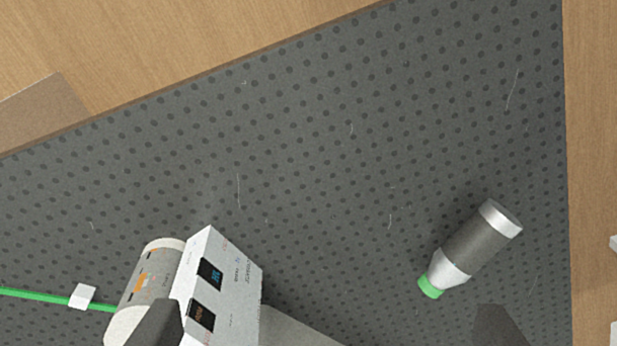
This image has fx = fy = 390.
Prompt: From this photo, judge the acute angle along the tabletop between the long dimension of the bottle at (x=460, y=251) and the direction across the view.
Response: about 57°

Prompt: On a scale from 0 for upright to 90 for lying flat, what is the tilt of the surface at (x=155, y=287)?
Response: about 0°

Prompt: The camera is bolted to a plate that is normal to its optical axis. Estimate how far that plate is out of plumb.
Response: about 61°

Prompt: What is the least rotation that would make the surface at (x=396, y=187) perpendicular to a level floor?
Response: about 90°

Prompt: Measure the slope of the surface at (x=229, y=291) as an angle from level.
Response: about 90°

